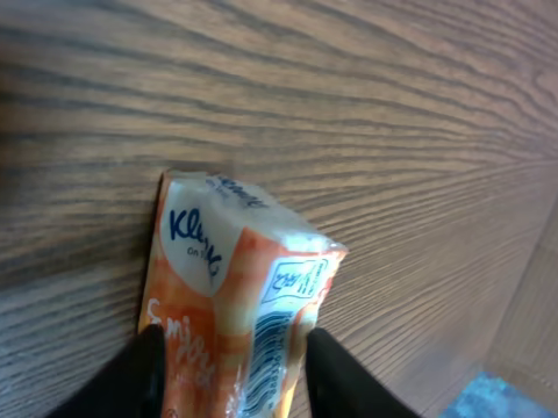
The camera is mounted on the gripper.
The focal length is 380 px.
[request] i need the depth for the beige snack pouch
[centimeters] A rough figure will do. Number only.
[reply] 8
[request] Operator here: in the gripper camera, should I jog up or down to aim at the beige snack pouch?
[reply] up
